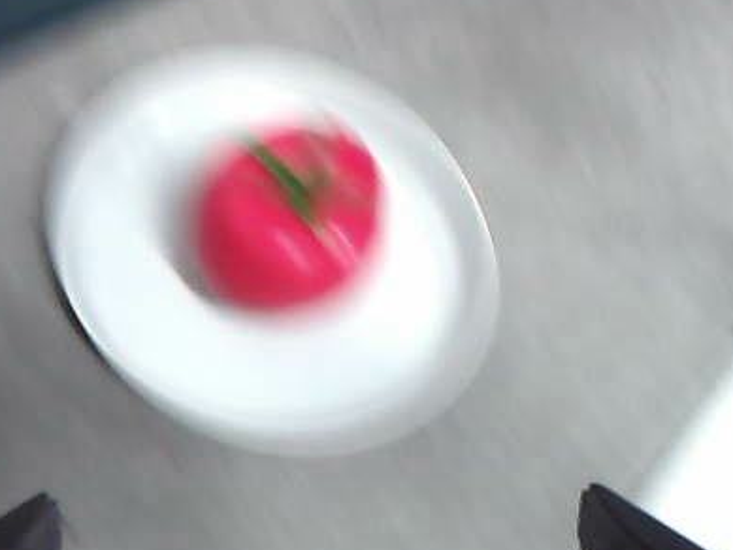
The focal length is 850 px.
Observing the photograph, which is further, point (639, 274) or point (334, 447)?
point (639, 274)

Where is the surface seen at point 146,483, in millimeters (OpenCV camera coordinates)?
(-81, 76, 307)

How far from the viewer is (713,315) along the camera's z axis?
43.1cm

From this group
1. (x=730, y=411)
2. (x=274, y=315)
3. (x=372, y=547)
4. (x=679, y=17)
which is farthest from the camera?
(x=679, y=17)

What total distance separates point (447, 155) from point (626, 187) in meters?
0.11

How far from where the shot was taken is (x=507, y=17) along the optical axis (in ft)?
1.61

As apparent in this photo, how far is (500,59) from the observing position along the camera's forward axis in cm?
47.3

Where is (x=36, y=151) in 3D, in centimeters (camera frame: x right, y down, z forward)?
(-13.9, -5.2, 35.9)

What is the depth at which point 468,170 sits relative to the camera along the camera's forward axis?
1.405 ft

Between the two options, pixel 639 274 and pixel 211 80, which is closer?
pixel 211 80

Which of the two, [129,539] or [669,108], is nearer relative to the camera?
[129,539]

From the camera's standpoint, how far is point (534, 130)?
45.5 cm

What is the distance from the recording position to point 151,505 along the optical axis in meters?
0.30

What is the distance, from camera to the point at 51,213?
332mm

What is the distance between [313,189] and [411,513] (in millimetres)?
132

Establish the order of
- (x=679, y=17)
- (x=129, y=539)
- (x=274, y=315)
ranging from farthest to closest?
(x=679, y=17) → (x=274, y=315) → (x=129, y=539)

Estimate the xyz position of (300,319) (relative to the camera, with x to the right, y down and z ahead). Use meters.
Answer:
(-0.028, 0.019, 0.356)

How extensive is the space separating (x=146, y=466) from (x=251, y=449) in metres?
0.04

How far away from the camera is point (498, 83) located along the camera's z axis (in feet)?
1.52

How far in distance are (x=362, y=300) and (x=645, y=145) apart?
0.20m

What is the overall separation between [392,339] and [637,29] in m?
0.28

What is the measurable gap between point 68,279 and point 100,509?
0.09m

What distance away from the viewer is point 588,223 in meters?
0.44
